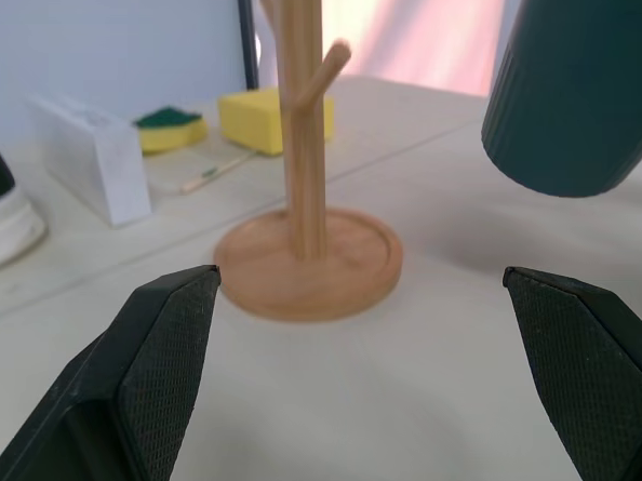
Operator: What's the range from the camera to the point at (584, 285)? Give it in centimetres.
Robot: 8.0 cm
Operator: Now find how far the point at (158, 428) is from the point at (584, 285). Give it in centimetres.
Robot: 8.0 cm
Operator: distance from camera to the point at (328, 230)? Give it in centimetres.
Robot: 33.6 cm
Operator: What's the camera's distance to the point at (588, 288)? Give it in centimetres.
Robot: 7.9 cm
Operator: Please determine whether the point at (177, 284) is closer to the camera than the point at (111, 225). Yes or no?
Robot: Yes
Operator: In this image, which is closer: the point at (158, 428) or the point at (72, 178)?
Robot: The point at (158, 428)
Operator: What's the 3D distance the point at (111, 225) to the point at (177, 284)? Give it in centimetres.
Robot: 32.9 cm
